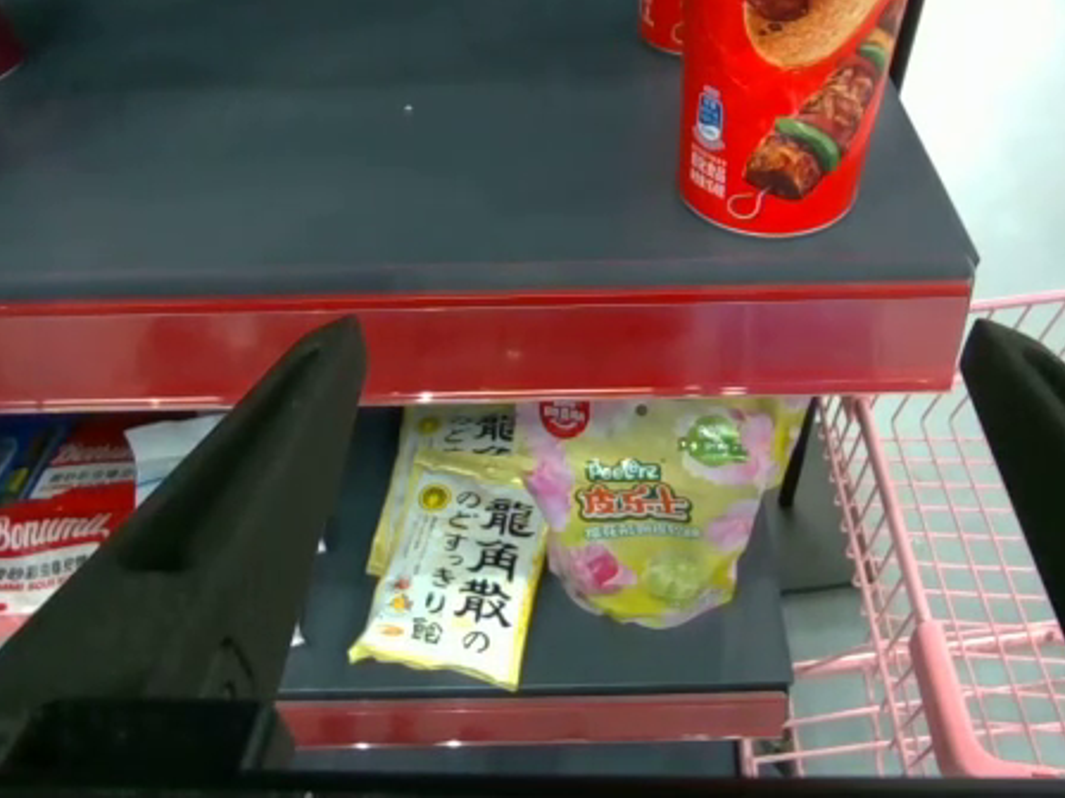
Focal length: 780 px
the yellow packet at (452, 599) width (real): 121 millimetres
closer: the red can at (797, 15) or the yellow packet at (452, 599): the red can
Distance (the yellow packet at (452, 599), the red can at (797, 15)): 504 millimetres
